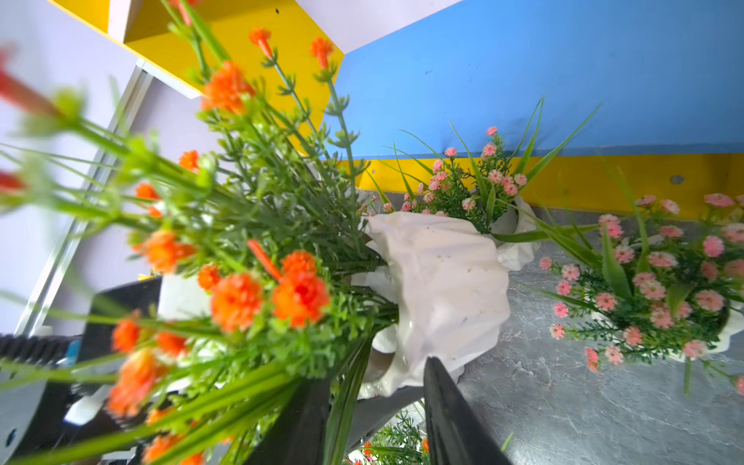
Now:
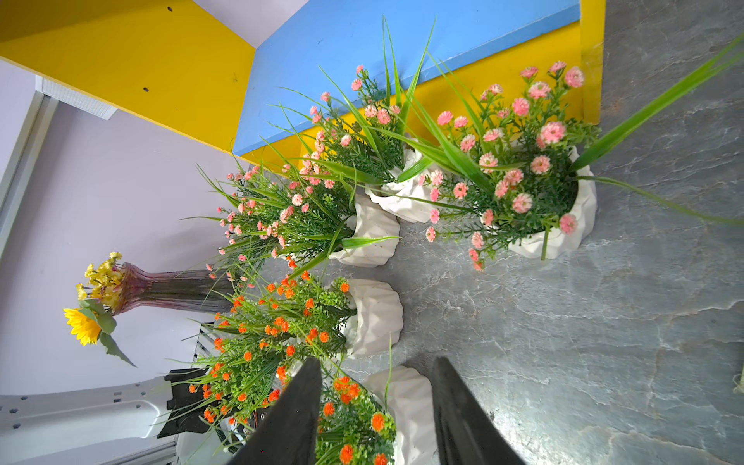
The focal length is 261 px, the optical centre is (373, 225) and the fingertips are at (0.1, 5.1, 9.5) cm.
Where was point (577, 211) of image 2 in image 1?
[723, 339]
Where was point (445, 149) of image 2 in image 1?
[605, 263]
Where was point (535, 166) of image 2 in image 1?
[702, 299]
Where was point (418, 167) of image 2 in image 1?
[528, 237]
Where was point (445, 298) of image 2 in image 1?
[516, 358]
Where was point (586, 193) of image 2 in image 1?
[740, 325]
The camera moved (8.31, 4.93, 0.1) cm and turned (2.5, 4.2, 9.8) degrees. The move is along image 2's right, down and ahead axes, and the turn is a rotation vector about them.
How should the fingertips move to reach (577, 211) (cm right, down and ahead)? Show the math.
Same point in image 1: (723, 339)
Lens distortion: small
Without the rotation = (723, 339) rotated by (-2.5, -4.2, -9.8) degrees = (692, 286)
Disparity in x = 692 - 577 = 115 px
Pixels from centre = 692 - 373 = 319 px
Depth = (focal length * move right - pixels from centre * move ahead) / disparity = (261 * 8.31 - 319 * 0.1) / 115 = (2168.91 - 31.9) / 115 = 2137.01 / 115 = 18.6 cm
Right of the camera = (x - centre x) * depth / focal length = (577 - 373) * 18.6 / 261 = 14.5 cm
Down from the camera = (y - centre y) * depth / focal length = (211 - 225) * 18.6 / 261 = -1.0 cm
From the fingertips = (right, down, depth) - fingertips = (14.5, -1.0, 18.6) - (0.1, 5.1, 9.5) = (14.4, -6.1, 9.1) cm
If I closed now, would that point be between the fingertips? no
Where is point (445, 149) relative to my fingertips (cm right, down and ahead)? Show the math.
Same point in image 1: (605, 263)
Lens distortion: small
Without the rotation = (605, 263) rotated by (-2.5, -4.2, -9.8) degrees = (577, 236)
Disparity in x = 577 - 445 = 132 px
Pixels from centre = 577 - 373 = 204 px
Depth = (focal length * move right - pixels from centre * move ahead) / disparity = (261 * 8.31 - 204 * 0.1) / 132 = (2168.91 - 20.4) / 132 = 2148.51 / 132 = 16.3 cm
Right of the camera ≈ 4.5 cm
Down from the camera ≈ -4.4 cm
From the fingertips = (right, down, depth) - fingertips = (4.5, -4.4, 16.3) - (0.1, 5.1, 9.5) = (4.4, -9.5, 6.8) cm
If I closed now, would that point be between the fingertips? no
